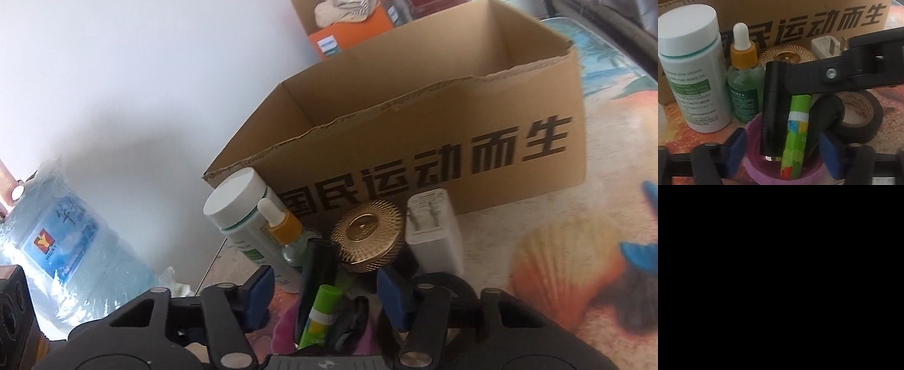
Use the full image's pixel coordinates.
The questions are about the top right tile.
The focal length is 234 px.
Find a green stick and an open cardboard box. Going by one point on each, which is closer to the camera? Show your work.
Green stick: pixel (796, 138), depth ≈ 16.2 cm
Open cardboard box: pixel (757, 1), depth ≈ 19.6 cm
Comparison: 16.2 < 19.6
Closer to the camera: green stick
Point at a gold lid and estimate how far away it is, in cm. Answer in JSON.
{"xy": [785, 54], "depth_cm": 22.0}
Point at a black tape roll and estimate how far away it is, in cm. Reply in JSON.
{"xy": [864, 114], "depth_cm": 21.4}
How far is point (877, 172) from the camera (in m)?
0.088
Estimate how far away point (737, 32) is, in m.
0.158
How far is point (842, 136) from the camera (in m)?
0.188
